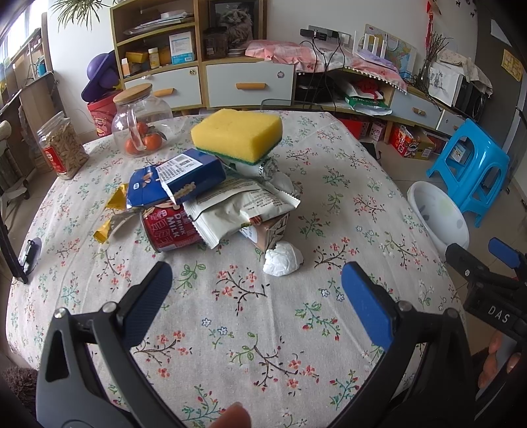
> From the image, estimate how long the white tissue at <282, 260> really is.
4.2 cm
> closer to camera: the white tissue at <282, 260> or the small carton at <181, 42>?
The white tissue
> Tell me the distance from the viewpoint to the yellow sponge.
17.6 cm
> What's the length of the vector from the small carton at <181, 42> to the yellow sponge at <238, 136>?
80.9 cm
